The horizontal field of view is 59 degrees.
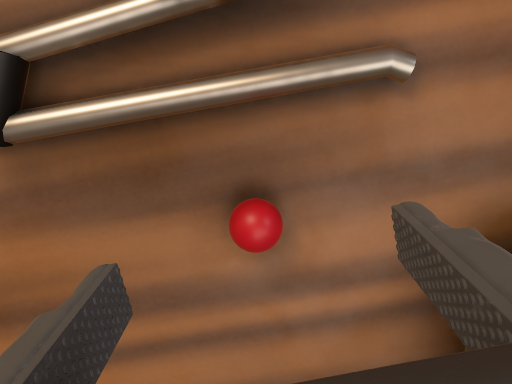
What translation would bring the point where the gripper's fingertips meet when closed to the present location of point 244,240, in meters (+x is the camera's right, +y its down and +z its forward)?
(-0.007, -0.003, 0.052)

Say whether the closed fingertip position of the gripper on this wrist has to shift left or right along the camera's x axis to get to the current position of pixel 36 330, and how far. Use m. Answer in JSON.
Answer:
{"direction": "left", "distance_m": 0.067}

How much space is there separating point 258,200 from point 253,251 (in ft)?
0.089

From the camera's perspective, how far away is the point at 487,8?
0.767 ft

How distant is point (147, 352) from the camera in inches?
11.15

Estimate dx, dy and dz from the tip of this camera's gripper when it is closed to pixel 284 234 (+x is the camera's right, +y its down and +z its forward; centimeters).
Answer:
(1.6, -0.3, 8.0)

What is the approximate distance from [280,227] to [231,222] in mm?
26

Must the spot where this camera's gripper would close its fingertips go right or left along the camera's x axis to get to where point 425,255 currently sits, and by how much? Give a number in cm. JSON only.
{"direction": "right", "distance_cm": 5.3}

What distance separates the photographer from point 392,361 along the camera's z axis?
11.18 inches

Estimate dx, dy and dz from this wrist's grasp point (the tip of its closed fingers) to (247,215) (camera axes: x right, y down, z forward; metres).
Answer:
(-0.005, -0.016, 0.051)

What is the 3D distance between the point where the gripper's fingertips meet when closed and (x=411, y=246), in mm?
60

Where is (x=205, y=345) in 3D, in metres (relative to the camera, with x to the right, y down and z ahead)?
(-0.031, 0.095, 0.282)

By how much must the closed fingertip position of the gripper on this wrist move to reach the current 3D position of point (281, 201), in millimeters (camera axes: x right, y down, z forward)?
(14, -23, 76)

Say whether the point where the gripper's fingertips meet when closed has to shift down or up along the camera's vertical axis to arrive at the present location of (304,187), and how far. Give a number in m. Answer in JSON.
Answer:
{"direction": "up", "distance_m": 0.031}

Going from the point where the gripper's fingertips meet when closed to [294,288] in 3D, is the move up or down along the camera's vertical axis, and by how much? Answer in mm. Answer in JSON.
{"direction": "down", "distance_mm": 30}

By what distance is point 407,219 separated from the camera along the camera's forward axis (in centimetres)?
15.9

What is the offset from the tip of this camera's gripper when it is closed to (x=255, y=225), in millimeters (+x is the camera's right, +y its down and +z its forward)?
(-1, -11, 48)

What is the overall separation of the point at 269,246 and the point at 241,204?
1.05 inches

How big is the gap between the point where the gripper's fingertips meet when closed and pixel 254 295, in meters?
0.096

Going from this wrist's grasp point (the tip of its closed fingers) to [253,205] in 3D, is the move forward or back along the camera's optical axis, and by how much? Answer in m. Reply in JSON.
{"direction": "forward", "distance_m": 0.054}
